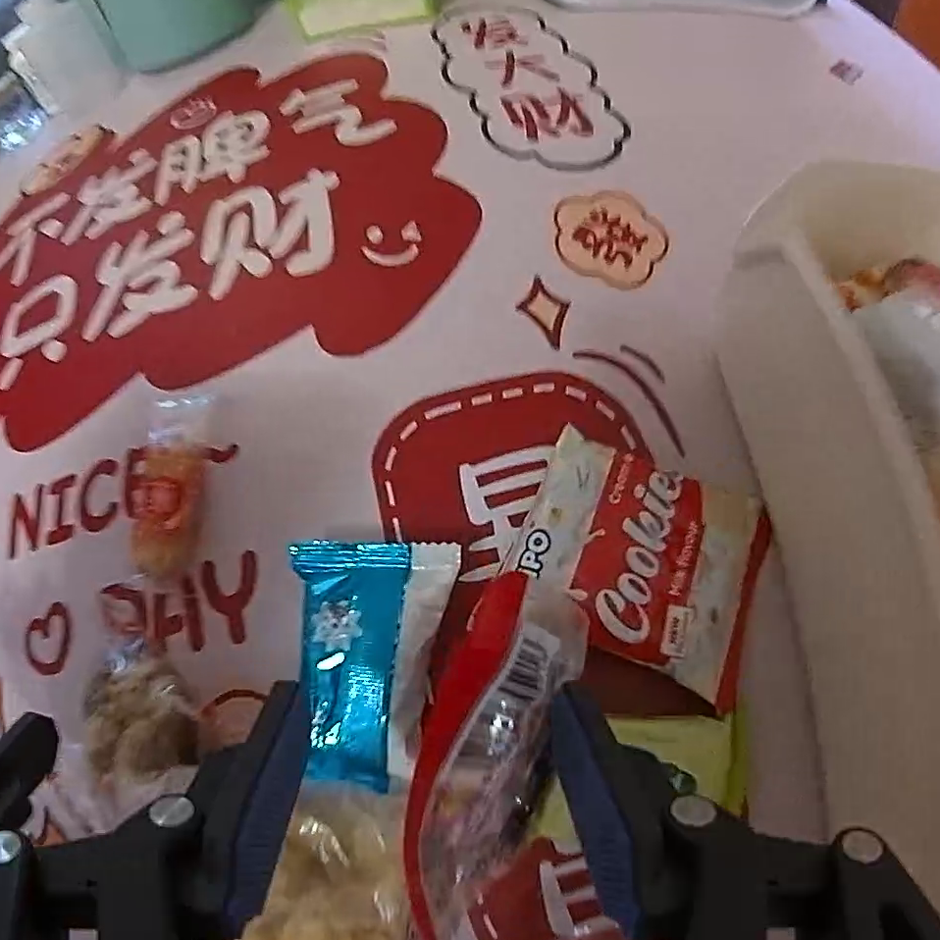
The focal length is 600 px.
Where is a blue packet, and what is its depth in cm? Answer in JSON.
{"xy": [349, 661], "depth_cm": 16.4}
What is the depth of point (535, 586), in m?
0.121
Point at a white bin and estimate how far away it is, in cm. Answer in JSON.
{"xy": [801, 412], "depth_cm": 13.6}
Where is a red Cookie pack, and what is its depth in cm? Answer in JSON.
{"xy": [662, 571], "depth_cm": 16.5}
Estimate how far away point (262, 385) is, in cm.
22.5
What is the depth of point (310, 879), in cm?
14.1
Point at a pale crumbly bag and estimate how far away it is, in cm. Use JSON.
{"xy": [328, 885], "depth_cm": 14.1}
